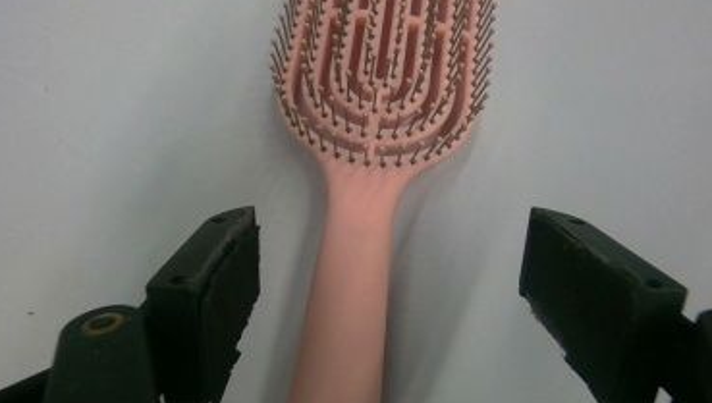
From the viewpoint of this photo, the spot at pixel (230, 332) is 0.080 m away.
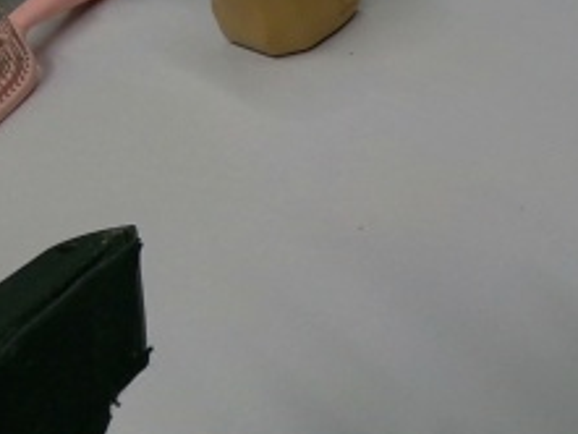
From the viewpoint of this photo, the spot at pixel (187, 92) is 0.311 m away.
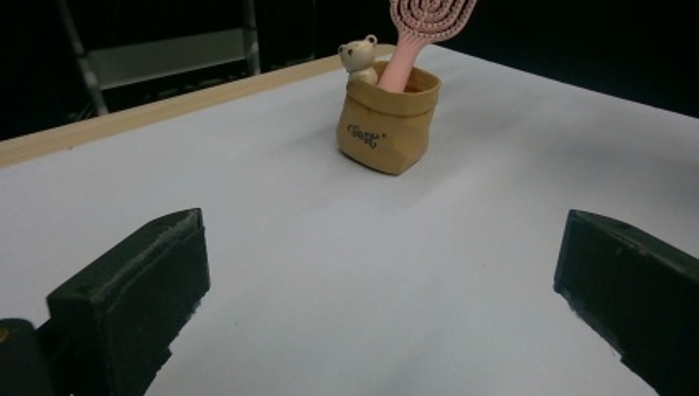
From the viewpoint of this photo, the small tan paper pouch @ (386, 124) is 0.291 m away.
